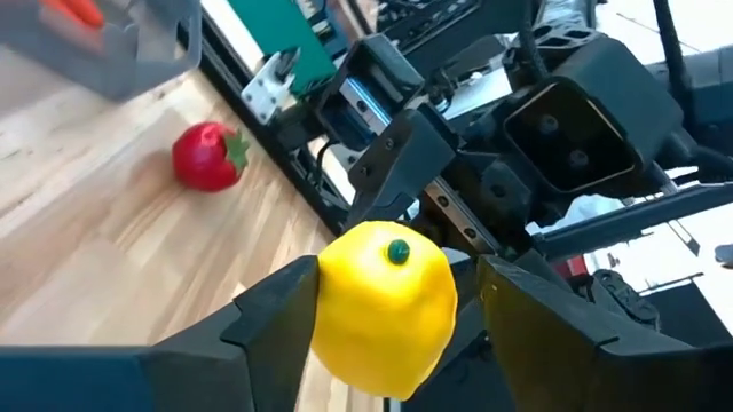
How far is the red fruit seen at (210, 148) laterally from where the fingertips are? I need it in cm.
15.8 centimeters to the left
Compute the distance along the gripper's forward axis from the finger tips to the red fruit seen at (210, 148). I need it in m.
0.245 meters
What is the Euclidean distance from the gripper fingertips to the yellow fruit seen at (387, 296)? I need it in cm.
1.3 centimeters
